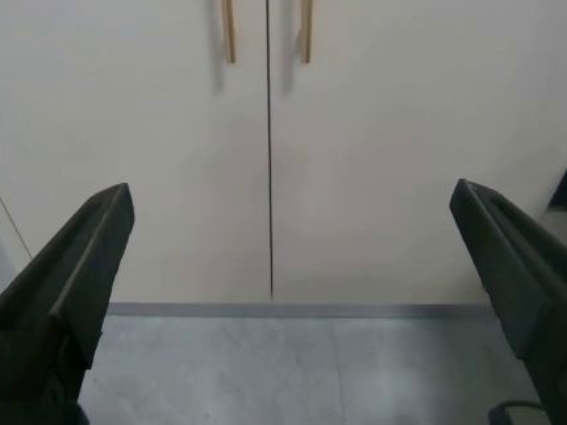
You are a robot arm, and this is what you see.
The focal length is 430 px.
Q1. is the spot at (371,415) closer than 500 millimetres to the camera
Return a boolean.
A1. false

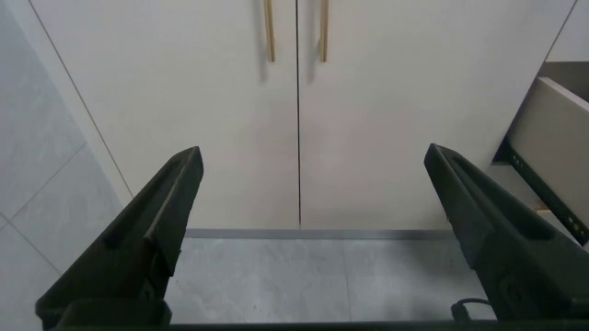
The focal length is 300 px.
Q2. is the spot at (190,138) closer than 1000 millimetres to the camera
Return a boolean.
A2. true

